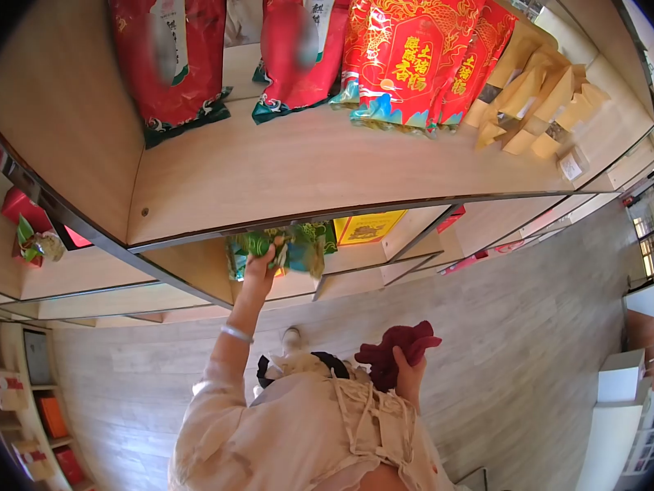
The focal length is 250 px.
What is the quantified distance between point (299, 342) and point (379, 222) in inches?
35.82

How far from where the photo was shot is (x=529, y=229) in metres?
1.132

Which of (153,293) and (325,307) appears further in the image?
(325,307)

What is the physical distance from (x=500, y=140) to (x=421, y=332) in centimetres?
49.5

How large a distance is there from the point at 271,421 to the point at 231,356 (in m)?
0.221

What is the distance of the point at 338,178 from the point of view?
0.363 meters

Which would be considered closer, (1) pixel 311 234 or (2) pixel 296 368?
(2) pixel 296 368

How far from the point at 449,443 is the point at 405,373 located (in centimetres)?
151.2

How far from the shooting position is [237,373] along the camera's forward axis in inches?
15.64

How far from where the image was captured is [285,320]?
134.2cm

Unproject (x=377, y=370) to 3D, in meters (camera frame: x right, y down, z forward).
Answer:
(0.110, 0.275, 0.498)

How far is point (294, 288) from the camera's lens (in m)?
1.137

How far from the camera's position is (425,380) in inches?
49.91

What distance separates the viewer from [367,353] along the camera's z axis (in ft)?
1.736

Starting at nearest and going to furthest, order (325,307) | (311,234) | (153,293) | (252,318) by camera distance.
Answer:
(252,318) → (311,234) → (153,293) → (325,307)

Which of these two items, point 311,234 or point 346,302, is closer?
point 311,234

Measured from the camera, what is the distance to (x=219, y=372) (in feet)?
1.203

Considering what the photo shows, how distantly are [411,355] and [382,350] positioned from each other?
84 millimetres

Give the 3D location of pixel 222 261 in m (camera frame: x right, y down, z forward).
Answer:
(-0.316, 0.048, 0.710)

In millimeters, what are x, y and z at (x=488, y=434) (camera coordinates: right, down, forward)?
(1186, 1408, 1167)

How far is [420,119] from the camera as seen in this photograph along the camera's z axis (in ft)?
1.338

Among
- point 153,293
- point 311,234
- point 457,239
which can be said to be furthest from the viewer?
point 457,239

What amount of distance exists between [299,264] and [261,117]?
0.305 m
